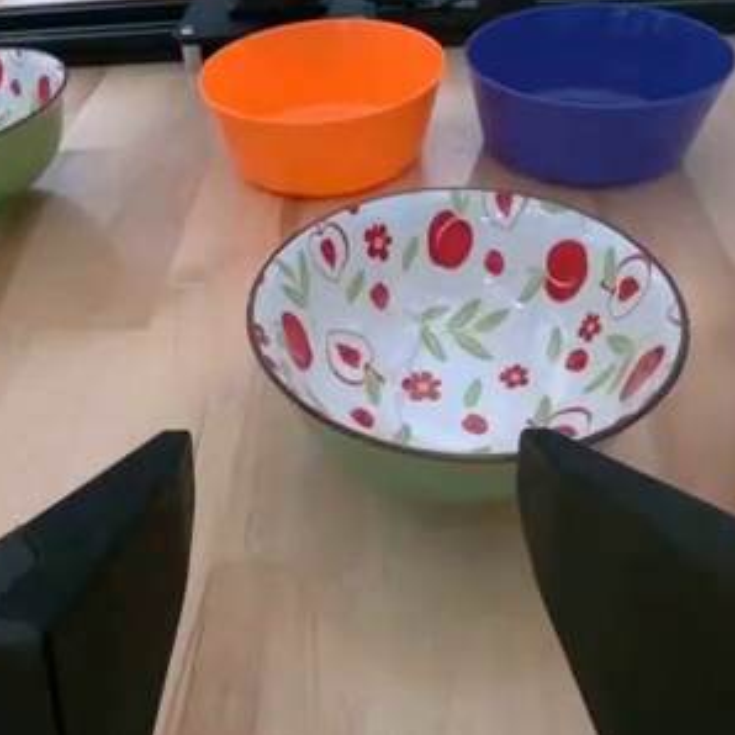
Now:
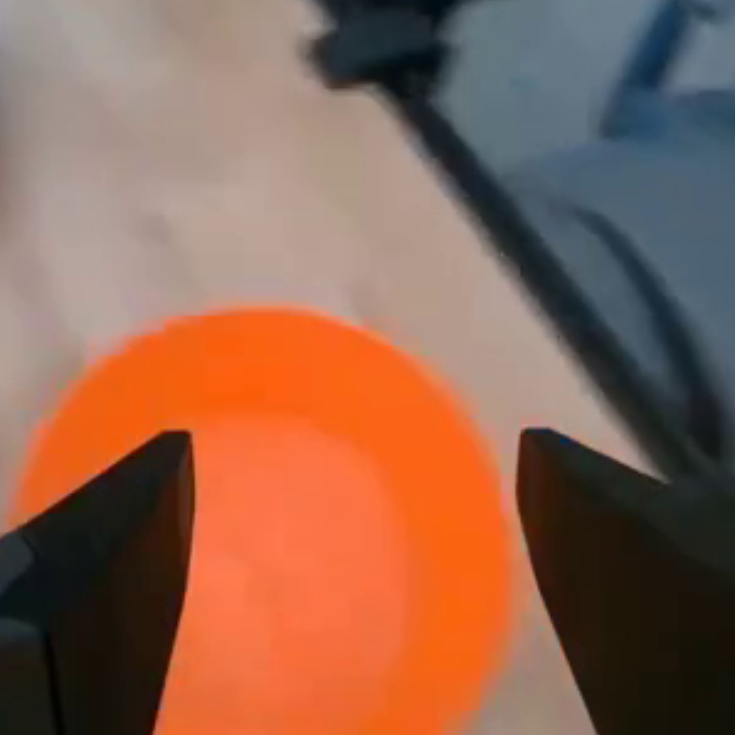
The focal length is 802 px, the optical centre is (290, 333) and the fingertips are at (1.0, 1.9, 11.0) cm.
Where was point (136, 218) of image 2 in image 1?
out of view
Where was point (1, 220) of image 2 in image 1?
[696, 227]
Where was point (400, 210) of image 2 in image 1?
out of view
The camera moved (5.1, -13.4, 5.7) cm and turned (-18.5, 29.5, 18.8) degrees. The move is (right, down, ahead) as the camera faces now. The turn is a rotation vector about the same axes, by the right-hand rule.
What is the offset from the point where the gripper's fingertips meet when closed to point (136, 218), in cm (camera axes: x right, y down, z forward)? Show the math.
Same point in image 1: out of view, so can't triangulate
Depth ≈ 26.4 cm
Right of the camera = (x - centre x) × depth / focal length = (136 - 290) × 26.4 / 802 = -5.1 cm
Down from the camera = (y - centre y) × depth / focal length = (218 - 333) × 26.4 / 802 = -3.8 cm
Offset = (right, down, depth) - fingertips = (-5.1, -3.8, 26.4) - (1.0, 1.9, 11.0) = (-6.1, -5.7, 15.4) cm
Between the fingers? no
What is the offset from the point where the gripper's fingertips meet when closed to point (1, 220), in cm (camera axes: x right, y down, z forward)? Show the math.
Same point in image 1: (696, 227)
Lens distortion: small
With the camera's turn undone = (696, 227) rotated by (18.5, -29.5, -18.8) degrees = (177, -97)
Disparity in y = -97 - 220 = -317 px
Pixels from centre = -97 - 333 = -430 px
Depth = (focal length × move down - pixels from centre × move ahead) / disparity = (802 × (-13.4) - (-430) × 5.7) / (-317) = (-10746.8 - (-2451)) / (-317) = -8295.8 / (-317) = 26.2 cm
Right of the camera = (x - centre x) × depth / focal length = (1 - 290) × 26.2 / 802 = -9.4 cm
Down from the camera = (y - centre y) × depth / focal length = (220 - 333) × 26.2 / 802 = -3.7 cm
Offset = (right, down, depth) - fingertips = (-9.4, -3.7, 26.2) - (1.0, 1.9, 11.0) = (-10.4, -5.6, 15.2) cm
Between the fingers? no
